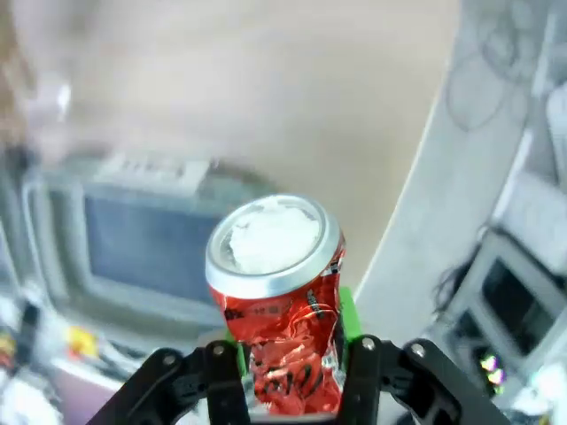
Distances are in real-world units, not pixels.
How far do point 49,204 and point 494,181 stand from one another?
5.079ft

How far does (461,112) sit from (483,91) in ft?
0.488

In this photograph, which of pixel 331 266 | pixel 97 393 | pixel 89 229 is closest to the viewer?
pixel 331 266

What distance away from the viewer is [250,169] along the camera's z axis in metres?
0.349

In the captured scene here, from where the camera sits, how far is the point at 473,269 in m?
1.361

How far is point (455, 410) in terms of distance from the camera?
0.222 ft

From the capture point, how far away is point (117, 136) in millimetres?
332

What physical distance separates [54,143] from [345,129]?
361mm

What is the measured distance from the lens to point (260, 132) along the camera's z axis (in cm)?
33.2

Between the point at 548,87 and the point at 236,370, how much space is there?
169.9cm

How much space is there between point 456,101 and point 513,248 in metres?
0.666

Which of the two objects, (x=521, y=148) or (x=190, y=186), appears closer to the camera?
(x=190, y=186)

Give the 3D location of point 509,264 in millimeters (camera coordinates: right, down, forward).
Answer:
(967, 196, 1138)

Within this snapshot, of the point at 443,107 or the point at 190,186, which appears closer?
the point at 190,186

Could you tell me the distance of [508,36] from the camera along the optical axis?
0.982 metres

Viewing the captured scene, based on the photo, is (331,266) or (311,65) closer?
(331,266)

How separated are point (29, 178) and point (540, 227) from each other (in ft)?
4.928

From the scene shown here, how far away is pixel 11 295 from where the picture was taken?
13.69 inches

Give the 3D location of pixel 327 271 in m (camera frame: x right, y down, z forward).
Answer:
(0.015, 0.019, 0.112)

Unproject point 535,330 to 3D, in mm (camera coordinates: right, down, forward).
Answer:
(949, 423, 900)

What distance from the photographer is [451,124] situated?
3.796ft

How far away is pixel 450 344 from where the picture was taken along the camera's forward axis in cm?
137.1

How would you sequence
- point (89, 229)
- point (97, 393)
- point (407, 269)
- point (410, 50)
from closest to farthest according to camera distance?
1. point (410, 50)
2. point (89, 229)
3. point (97, 393)
4. point (407, 269)
